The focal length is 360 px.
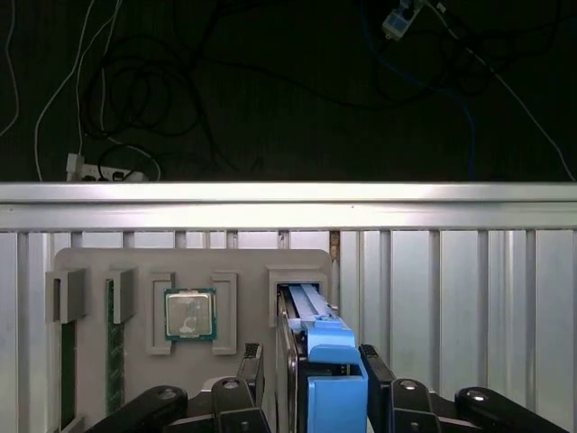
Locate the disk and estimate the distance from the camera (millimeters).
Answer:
(329,356), 124 millimeters

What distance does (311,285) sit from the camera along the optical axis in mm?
231

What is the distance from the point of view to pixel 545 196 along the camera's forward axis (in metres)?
0.282

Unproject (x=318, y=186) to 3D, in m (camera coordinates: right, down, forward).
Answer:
(0.023, -0.027, 0.277)

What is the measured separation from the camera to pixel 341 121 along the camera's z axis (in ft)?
3.611

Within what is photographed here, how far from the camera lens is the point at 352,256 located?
0.912 feet

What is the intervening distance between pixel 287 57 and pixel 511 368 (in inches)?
40.61

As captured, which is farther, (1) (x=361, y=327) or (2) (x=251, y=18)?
(2) (x=251, y=18)

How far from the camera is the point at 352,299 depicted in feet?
0.913

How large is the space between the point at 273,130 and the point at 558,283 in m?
0.908

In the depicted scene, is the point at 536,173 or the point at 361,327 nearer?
the point at 361,327

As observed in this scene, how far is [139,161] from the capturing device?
1076 millimetres

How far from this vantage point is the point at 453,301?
0.922ft

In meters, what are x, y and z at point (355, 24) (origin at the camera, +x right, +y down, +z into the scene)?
(0.208, -0.608, 1.095)

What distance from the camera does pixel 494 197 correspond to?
28.1 cm

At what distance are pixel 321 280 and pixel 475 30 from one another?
4.004ft

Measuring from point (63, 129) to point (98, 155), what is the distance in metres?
0.136

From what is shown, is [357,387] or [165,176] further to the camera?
[165,176]
